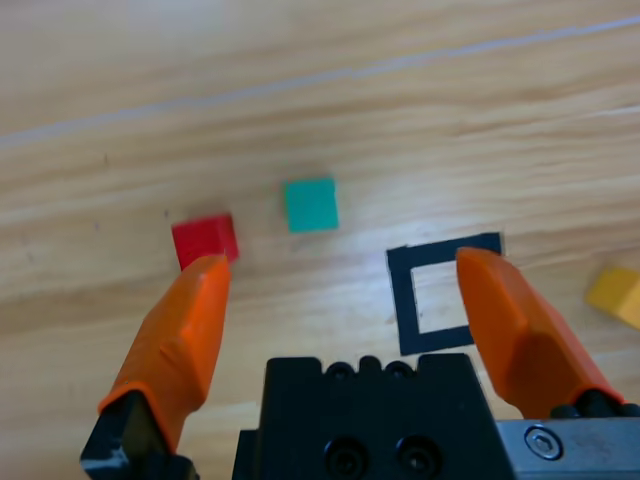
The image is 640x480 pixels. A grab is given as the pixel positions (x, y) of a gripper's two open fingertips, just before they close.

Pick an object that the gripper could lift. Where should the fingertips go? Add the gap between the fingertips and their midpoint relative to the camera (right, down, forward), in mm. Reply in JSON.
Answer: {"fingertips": [[278, 207], [348, 199]], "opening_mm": 61, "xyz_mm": [-5, -34, 336]}

